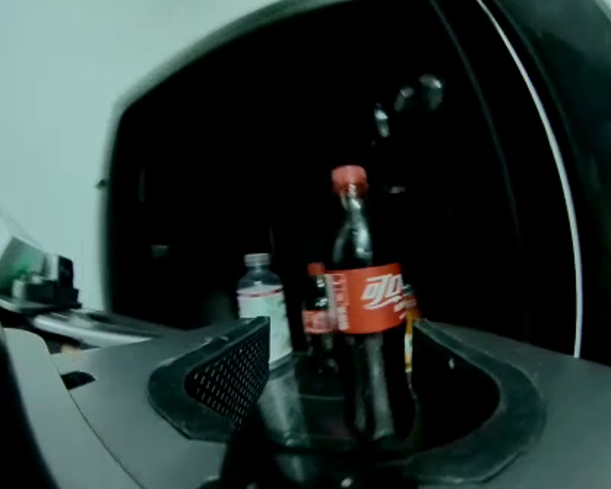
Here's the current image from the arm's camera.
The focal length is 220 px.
d(point [260, 274], point [217, 43]) (mm) ... 298
far object point [271, 239] vs point [214, 41] ... point [271, 239]
range to point [214, 27] (mm) ... 132
distant one of point [217, 43], point [282, 309] ... point [282, 309]
camera-to-point [269, 267] distance (mm) ... 389
point [260, 274] distance from lens (mm) ... 346
